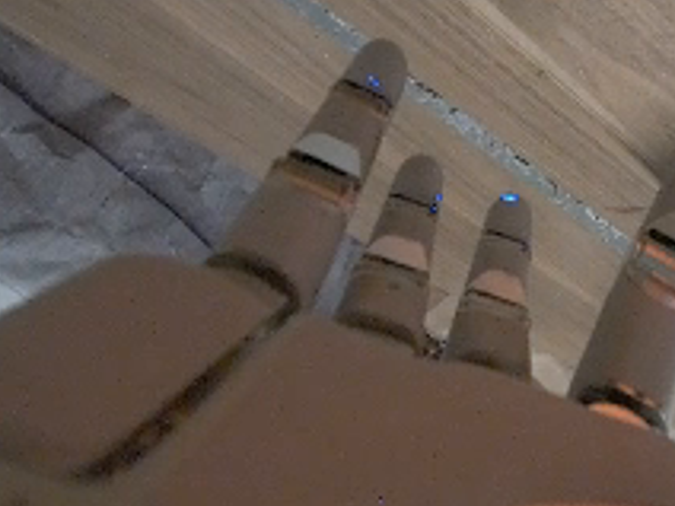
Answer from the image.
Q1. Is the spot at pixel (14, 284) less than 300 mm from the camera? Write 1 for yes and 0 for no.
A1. 0

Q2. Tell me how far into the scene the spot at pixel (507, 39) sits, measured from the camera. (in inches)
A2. The depth is 9.8 in.

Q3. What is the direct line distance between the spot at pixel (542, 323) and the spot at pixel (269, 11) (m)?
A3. About 0.349 m.

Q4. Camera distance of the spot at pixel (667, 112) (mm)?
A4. 237 mm.

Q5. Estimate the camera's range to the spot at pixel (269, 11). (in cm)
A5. About 31.6 cm from the camera.

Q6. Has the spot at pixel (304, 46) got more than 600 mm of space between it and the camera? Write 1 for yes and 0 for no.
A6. 0

